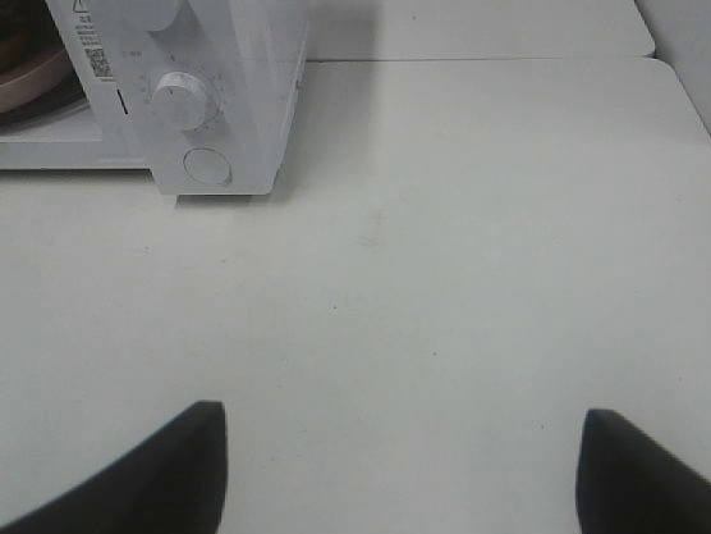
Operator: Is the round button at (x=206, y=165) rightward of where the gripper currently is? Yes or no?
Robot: No
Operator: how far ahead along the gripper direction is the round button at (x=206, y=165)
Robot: ~39.5 cm
